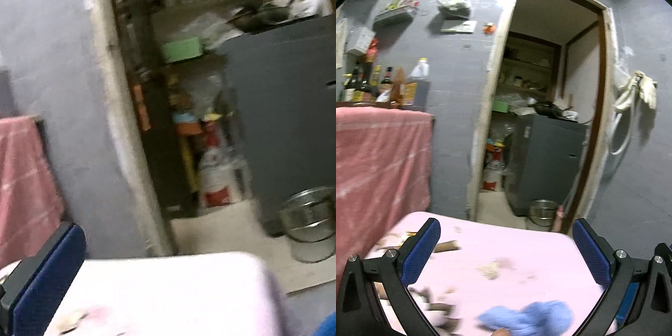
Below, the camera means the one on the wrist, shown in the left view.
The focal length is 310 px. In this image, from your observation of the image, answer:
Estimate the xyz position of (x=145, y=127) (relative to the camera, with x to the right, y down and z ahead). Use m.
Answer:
(-0.121, -0.211, 1.639)

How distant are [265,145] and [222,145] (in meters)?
0.606

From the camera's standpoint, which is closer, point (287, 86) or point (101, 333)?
point (101, 333)

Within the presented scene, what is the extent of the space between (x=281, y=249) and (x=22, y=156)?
992 millimetres

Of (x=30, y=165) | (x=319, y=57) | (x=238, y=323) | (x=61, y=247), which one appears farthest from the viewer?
(x=319, y=57)

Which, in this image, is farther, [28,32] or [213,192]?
[213,192]

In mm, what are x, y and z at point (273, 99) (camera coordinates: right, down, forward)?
(398, -255, 1099)

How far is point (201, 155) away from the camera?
181.1 centimetres

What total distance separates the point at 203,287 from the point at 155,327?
0.263 feet

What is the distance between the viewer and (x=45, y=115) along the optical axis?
852 millimetres

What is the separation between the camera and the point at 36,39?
0.799 meters

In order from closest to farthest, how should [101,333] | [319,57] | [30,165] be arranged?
1. [101,333]
2. [30,165]
3. [319,57]

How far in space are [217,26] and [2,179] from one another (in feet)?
5.325

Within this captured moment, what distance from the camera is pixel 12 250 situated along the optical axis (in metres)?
0.604

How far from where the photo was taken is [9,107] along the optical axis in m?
0.728

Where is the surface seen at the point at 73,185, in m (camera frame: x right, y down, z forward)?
(-0.282, 0.055, 0.896)

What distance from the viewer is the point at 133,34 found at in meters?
1.546

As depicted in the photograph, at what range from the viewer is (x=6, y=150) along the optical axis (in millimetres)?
656

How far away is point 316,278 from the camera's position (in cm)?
92.6

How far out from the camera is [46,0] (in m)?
0.765

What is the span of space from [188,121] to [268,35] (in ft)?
2.421

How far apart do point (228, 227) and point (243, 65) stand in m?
0.794

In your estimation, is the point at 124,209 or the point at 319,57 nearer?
the point at 124,209
